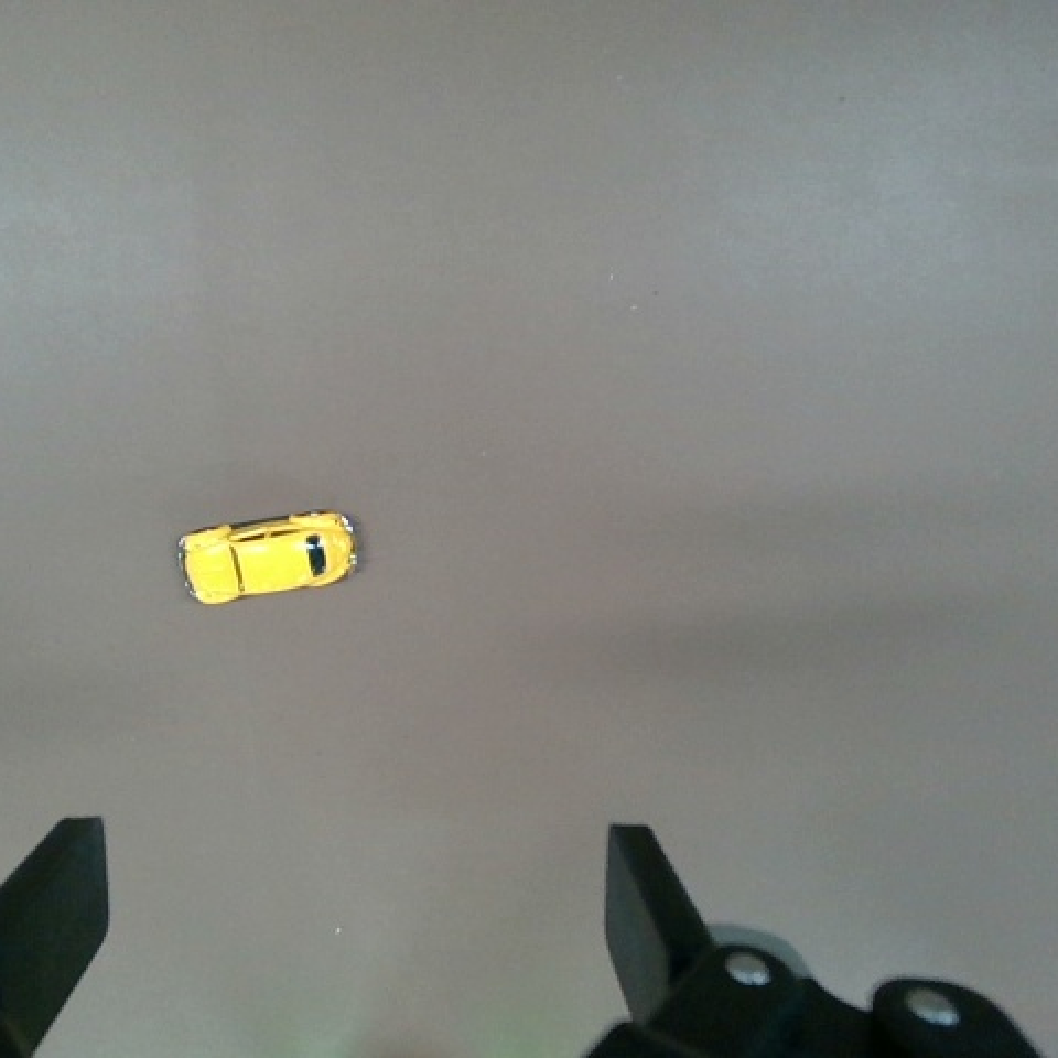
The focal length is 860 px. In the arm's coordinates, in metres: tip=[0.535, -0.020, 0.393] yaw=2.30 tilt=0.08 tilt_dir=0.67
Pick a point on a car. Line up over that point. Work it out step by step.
Car: pixel (265, 556)
Spot straight below the gripper: (399, 504)
Error right in the image ~ -0.081 m
Error up in the image ~ -0.025 m
Image right, in the arm's axes = (cos(yaw), sin(yaw)) = (cos(2.30), sin(2.30)) = (-0.666, 0.746)
Image up, in the arm's axes = (-sin(yaw), cos(yaw)) = (-0.746, -0.666)
Move = error right * image right + error up * image up = -0.081 * (-0.666, 0.746) + (-0.025) * (-0.746, -0.666) = (0.073, -0.044) m
Target = tip + move = (0.535, -0.020) + (0.073, -0.044) = (0.608, -0.064) m
Length of the move = sqrt(0.073**2 + (-0.044)**2) = 0.085 m
Lined up already (within 0.02 m)? 0.085 >= 0.02, so no
